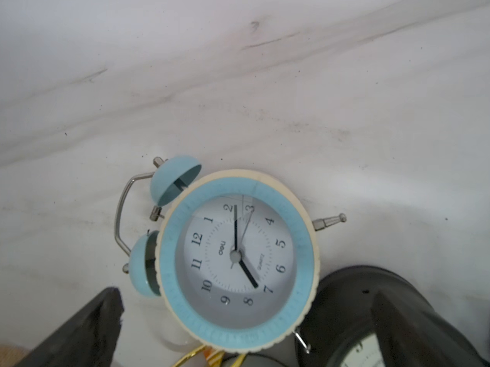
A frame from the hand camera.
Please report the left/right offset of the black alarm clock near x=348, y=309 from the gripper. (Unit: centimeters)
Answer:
right 5.2 cm
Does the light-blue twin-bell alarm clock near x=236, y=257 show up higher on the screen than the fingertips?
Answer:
yes
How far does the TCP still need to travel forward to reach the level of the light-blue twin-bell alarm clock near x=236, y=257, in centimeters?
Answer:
2.8 cm
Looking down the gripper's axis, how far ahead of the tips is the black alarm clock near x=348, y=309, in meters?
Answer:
0.024 m
